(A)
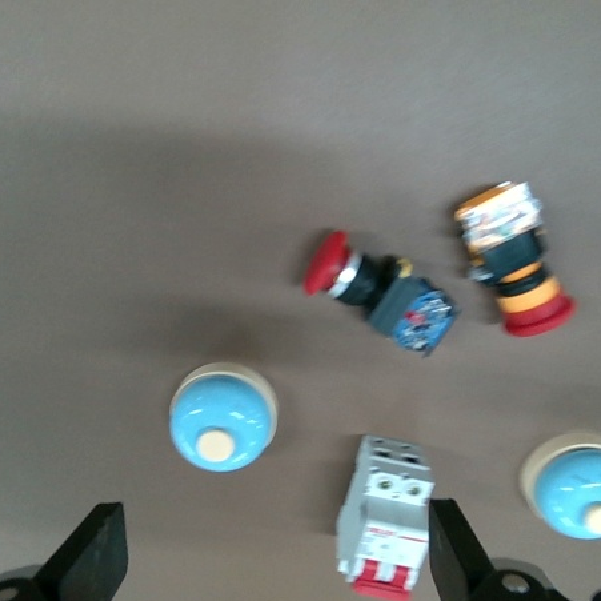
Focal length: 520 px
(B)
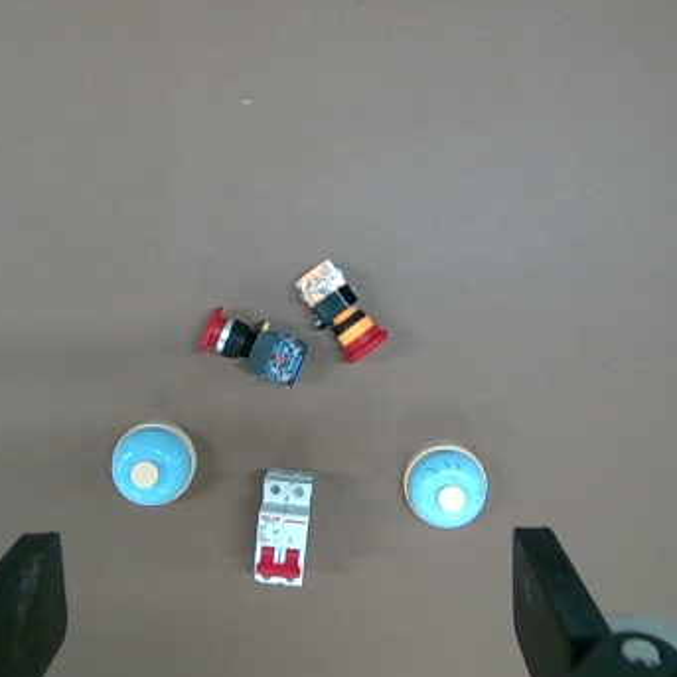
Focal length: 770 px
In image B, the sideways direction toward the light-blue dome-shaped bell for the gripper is left.
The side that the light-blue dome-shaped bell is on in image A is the right.
